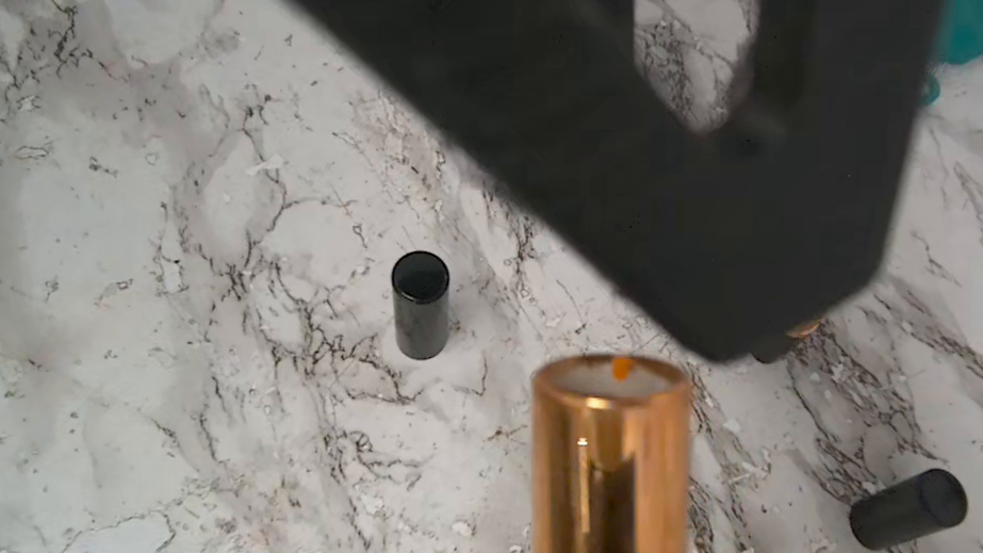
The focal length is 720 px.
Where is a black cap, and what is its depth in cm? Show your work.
Position in the image: (912, 509)
Opposite edges: (851, 528), (963, 490)
Size in pixels = sqrt((963 - 851)^2 + (528 - 490)^2) = 118 px
True size: about 4.6 cm
Distance from the camera = focal length * true size / size in pixels = 720 * 4.6 / 118 = 28.1 cm
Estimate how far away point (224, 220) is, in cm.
28.7
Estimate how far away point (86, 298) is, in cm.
26.3
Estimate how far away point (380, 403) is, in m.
0.270
